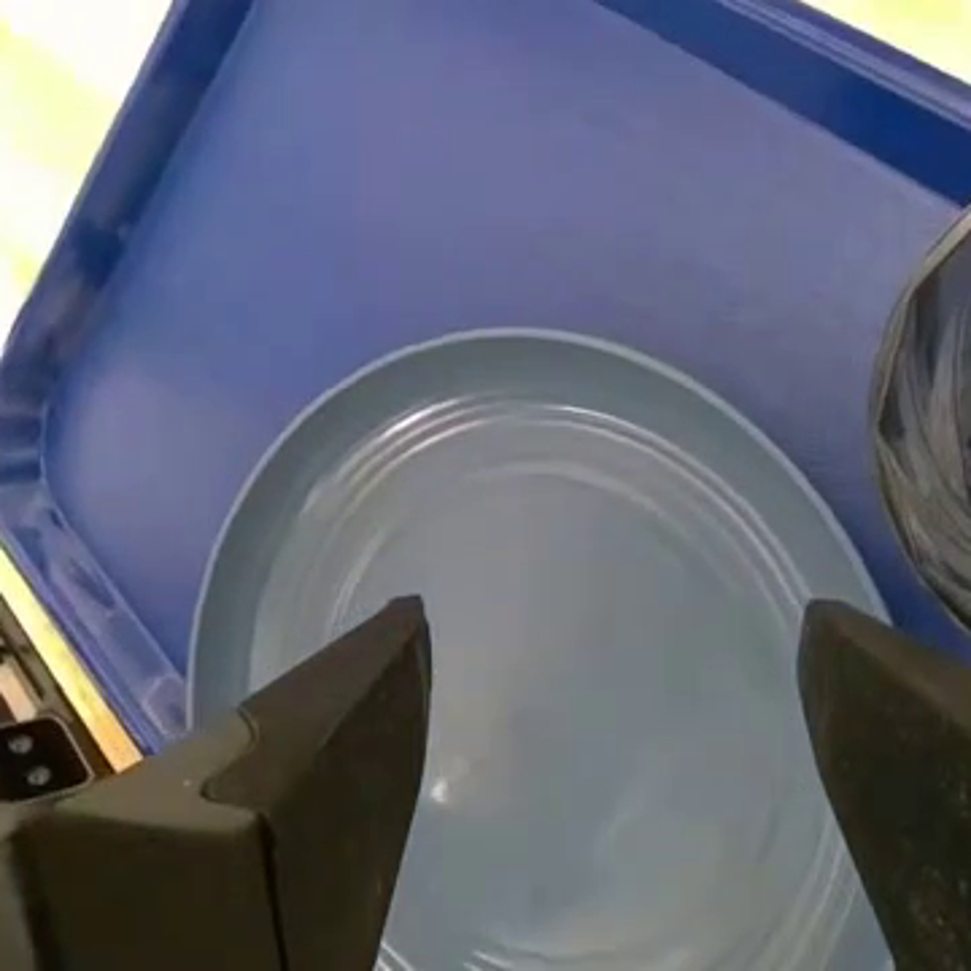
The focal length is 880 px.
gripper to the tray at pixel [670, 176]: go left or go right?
right
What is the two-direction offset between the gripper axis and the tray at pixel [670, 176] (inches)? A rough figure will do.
right by 1 / up by 2
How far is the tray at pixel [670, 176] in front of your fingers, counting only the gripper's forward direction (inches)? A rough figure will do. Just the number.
8
